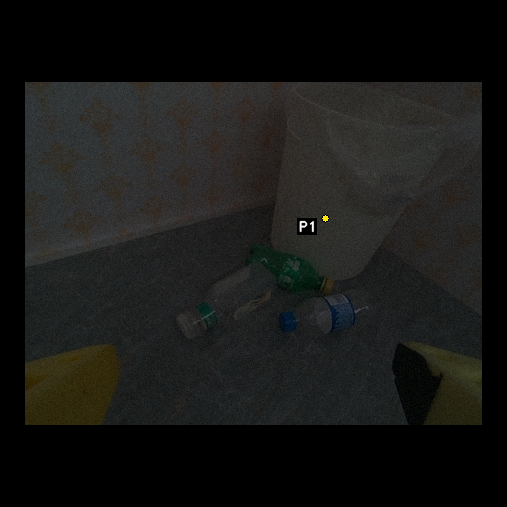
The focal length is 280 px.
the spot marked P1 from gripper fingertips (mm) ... 398
